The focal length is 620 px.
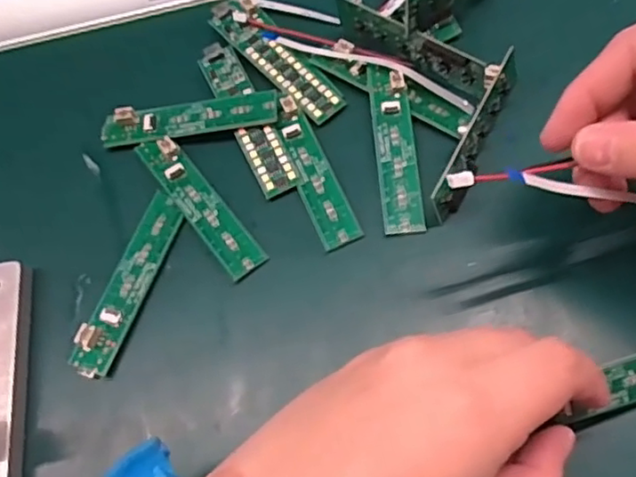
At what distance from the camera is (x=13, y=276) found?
0.268m

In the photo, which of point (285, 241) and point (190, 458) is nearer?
point (190, 458)

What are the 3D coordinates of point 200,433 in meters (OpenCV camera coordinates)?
(-0.045, 0.075, 0.242)

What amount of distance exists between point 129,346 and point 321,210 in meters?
0.098

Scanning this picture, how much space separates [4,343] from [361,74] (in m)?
0.191

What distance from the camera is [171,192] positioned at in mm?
281

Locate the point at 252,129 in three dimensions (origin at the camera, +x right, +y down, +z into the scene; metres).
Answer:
(-0.030, -0.050, 0.286)

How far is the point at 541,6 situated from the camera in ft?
1.010

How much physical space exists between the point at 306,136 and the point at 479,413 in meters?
0.165

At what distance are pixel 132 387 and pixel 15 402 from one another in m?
0.043

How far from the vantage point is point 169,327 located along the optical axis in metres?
0.262

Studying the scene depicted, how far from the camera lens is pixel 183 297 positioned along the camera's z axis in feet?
0.870

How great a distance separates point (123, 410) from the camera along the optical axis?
0.830 ft

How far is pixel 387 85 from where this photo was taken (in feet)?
0.928

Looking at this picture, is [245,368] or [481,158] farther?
[481,158]

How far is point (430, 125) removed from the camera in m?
0.280

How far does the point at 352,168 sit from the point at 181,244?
8.2 cm

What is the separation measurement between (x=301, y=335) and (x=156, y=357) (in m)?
0.061

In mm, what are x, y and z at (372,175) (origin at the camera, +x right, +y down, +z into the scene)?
(24, -28, 275)

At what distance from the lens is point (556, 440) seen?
198 millimetres
